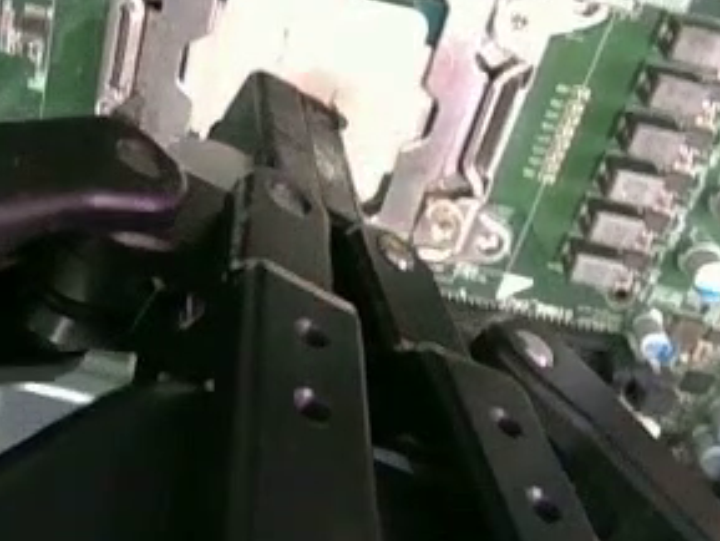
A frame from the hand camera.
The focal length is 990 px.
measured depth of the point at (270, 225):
11.3 centimetres
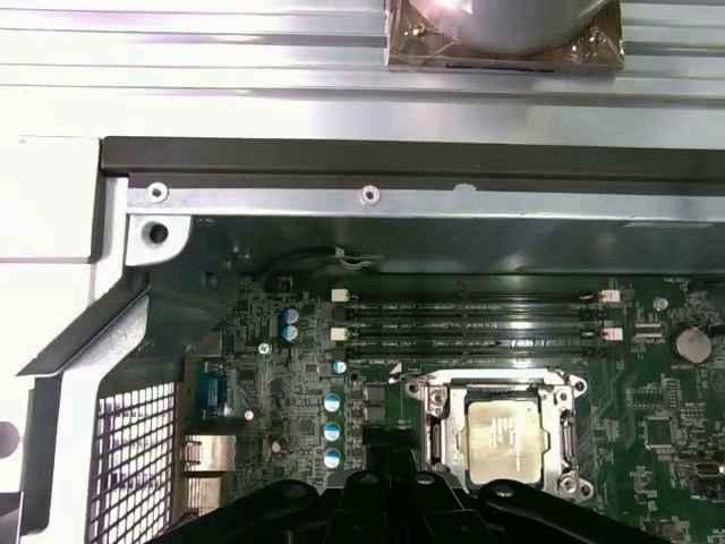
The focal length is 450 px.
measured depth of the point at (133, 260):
10.6 centimetres
